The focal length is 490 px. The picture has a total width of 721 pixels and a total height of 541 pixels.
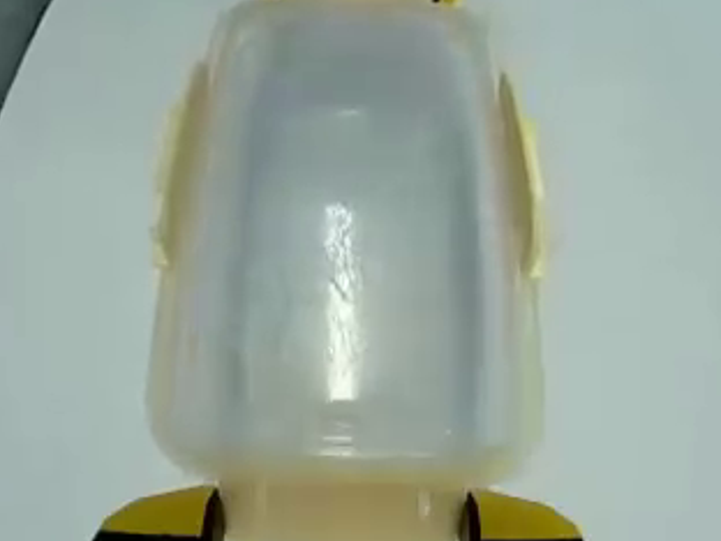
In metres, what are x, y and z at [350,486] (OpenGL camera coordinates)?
(-0.002, -0.054, -0.112)

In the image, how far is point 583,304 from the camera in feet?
0.716

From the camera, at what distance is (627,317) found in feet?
0.712

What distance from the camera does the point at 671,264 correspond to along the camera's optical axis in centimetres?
22.7

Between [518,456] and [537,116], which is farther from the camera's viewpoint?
[537,116]

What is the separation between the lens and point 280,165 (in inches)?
7.79

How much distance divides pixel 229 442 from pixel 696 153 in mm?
307

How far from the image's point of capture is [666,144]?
0.251m

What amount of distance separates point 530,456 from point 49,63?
36.3 cm

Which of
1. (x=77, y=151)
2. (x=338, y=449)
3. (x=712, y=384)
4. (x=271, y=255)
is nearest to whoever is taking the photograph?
(x=338, y=449)

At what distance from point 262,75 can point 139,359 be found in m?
0.141

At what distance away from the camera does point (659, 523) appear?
18.5 cm

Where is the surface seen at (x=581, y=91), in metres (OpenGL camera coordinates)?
(0.134, 0.107, -0.259)

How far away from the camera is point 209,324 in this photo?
174 millimetres

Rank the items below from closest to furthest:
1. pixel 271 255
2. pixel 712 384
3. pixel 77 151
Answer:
pixel 271 255, pixel 712 384, pixel 77 151

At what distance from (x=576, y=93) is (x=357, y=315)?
0.196 m

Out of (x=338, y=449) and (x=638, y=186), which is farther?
(x=638, y=186)

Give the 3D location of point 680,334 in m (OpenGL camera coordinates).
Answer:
(0.169, -0.034, -0.215)

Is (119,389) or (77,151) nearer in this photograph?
(119,389)

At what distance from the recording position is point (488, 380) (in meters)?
0.172

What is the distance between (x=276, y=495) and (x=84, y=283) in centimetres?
16.1

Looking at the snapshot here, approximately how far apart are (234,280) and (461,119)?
0.123 metres

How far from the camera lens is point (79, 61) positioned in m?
0.255
